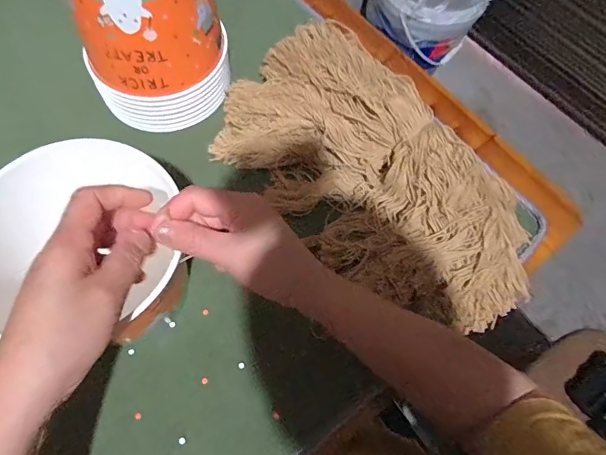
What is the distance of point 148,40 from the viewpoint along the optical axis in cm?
37.6

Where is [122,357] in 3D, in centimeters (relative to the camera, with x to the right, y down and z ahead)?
(-17.7, 12.7, 38.4)

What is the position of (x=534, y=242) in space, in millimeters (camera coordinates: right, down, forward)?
(251, 17, 467)

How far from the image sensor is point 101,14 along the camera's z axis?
1.157 feet

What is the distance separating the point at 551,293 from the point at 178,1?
1267 mm

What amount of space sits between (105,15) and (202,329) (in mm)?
308

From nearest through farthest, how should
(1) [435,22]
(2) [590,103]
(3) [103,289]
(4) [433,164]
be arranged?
(3) [103,289] → (4) [433,164] → (1) [435,22] → (2) [590,103]

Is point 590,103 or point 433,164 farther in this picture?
point 590,103

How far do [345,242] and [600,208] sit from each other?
4.248 feet

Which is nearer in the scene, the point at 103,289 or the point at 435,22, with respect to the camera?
the point at 103,289

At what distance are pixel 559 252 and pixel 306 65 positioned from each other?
114.1cm

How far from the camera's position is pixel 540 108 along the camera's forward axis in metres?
1.460

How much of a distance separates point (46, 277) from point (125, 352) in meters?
0.203

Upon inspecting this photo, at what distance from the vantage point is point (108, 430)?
36.1cm

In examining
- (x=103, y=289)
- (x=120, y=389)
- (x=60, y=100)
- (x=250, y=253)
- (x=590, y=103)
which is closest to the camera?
(x=103, y=289)

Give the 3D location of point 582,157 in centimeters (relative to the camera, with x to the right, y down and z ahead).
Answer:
(91.8, -23.2, 142.9)

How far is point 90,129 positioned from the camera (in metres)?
0.486

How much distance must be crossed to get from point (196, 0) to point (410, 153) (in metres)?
0.258

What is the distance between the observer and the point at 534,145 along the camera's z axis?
1.458 m

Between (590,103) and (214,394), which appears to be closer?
(214,394)

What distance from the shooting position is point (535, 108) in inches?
57.77

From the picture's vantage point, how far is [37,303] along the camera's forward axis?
204 mm

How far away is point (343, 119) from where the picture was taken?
44.5 centimetres
